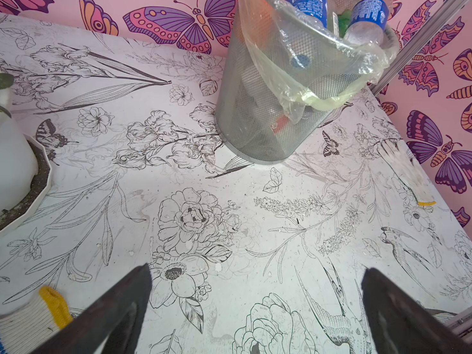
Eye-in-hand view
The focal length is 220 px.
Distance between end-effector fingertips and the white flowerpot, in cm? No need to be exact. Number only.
33
